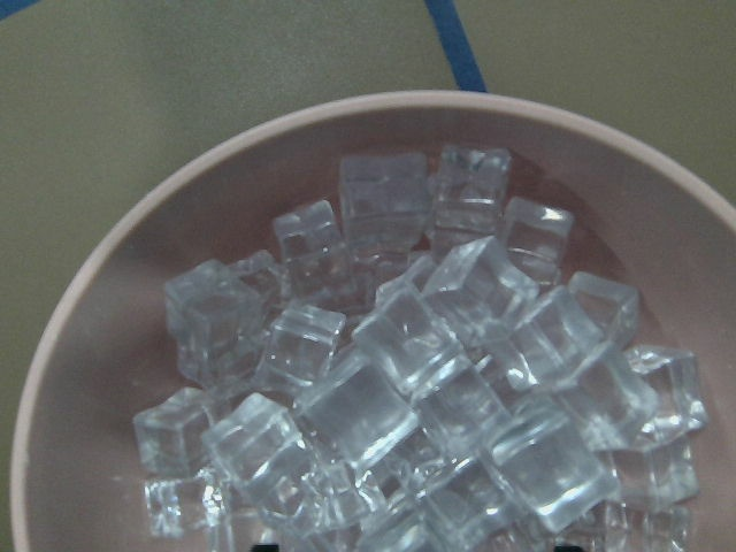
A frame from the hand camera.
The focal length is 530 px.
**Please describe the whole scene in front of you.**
A pale pink bowl sits on a plain greyish-tan surface, filled with a heap of transparent cubes that look like ice. Strips of blue tape-like material run across the surface near the top of the view.

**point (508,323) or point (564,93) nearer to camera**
Point (508,323)

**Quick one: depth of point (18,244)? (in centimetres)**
22.7 cm

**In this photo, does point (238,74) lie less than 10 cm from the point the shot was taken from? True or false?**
False

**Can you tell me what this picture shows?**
It shows a round pinkish bowl holding a pile of clear, ice-like cubes.

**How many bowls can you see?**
One bowl

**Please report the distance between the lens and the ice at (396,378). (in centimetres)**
15.3 cm

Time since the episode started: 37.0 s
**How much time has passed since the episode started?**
37.0 seconds

